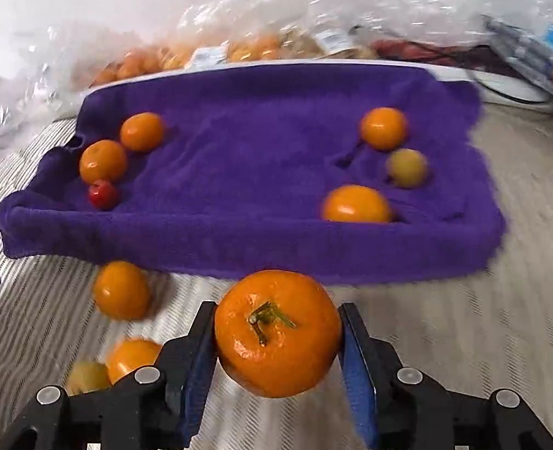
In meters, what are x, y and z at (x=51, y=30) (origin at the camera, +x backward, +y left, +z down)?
(-0.274, 0.257, -0.222)

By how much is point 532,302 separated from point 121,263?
0.764 ft

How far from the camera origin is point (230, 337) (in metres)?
0.10

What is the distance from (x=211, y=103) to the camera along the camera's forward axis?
320 millimetres

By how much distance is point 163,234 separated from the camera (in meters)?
0.17

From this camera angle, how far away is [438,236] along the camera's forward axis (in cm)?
14.7

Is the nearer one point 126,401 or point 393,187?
point 126,401

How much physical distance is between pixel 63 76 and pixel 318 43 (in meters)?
0.31

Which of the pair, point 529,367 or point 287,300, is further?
point 529,367

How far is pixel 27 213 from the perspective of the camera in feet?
0.66

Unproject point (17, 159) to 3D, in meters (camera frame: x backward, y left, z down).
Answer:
(-0.352, 0.350, -0.088)

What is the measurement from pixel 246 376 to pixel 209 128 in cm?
24.2

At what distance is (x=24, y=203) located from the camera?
0.21m

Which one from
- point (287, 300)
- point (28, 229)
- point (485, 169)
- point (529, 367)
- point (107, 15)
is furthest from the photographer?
point (107, 15)

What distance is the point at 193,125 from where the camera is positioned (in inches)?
11.72

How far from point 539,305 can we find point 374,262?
0.10 metres

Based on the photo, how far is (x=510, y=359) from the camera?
0.426 ft

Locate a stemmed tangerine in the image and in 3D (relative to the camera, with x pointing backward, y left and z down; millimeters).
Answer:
(278, 333), at (-95, 0, 32)
